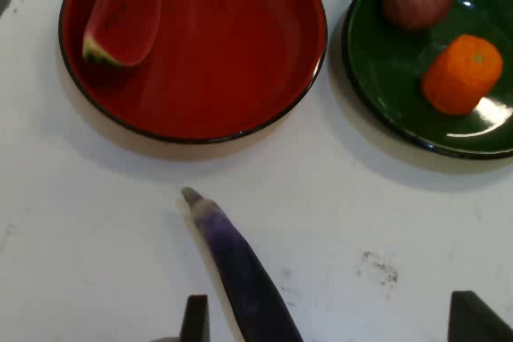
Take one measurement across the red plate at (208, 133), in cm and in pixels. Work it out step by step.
Actual size ≈ 21.9 cm
Edges: (69, 71), (318, 71)
Apparent size = 318 - 69 = 249 px
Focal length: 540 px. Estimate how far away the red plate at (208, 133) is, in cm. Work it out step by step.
Depth = focal length · actual size / apparent size = 540 · 21.9 / 249 = 47.5 cm
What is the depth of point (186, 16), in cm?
54.6
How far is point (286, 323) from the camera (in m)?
0.42
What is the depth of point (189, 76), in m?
0.52
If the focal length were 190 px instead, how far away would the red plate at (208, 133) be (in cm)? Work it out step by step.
Depth = focal length · actual size / apparent size = 190 · 21.9 / 249 = 16.7 cm
